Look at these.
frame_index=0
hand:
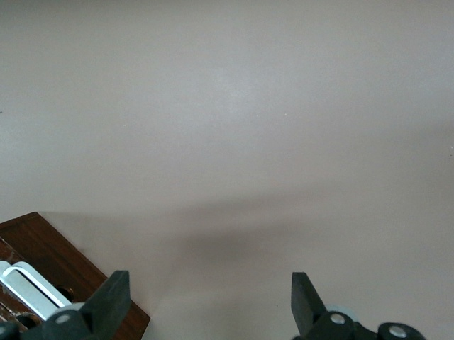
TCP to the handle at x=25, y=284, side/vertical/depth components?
Move the gripper 0.317 m left, 0.172 m down and 0.258 m forward.
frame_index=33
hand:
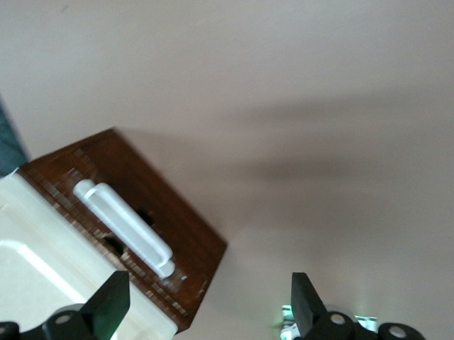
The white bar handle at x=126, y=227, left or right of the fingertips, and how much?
Approximately 0.150 m left.
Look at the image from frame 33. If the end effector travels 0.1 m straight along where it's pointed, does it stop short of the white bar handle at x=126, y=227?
yep
